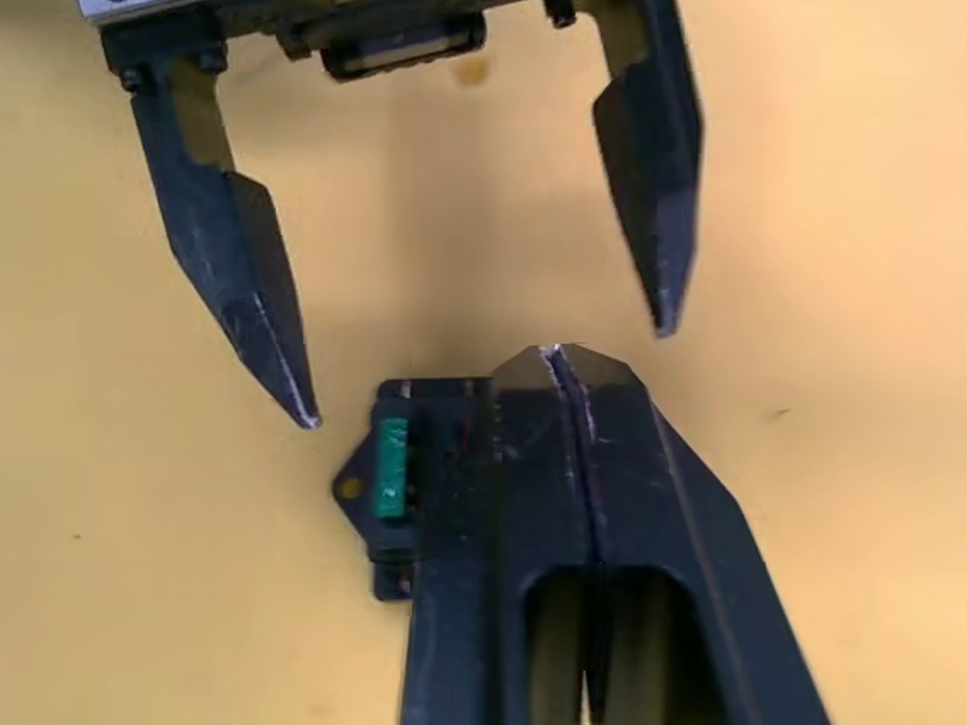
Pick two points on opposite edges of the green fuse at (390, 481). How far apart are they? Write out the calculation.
True size: about 1.9 cm
Edges: (388, 518), (394, 420)
Size in pixels = sqrt((394 - 388)^2 + (518 - 420)^2) = 98 px
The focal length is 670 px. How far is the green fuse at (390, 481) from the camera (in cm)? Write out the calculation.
Distance = focal length * true size / size in pixels = 670 * 1.9 / 98 = 13.0 cm
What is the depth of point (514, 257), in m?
0.186
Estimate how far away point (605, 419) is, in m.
0.072
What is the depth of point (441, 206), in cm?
19.1
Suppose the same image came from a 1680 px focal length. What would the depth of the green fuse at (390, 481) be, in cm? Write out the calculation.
Distance = focal length * true size / size in pixels = 1680 * 1.9 / 98 = 32.6 cm
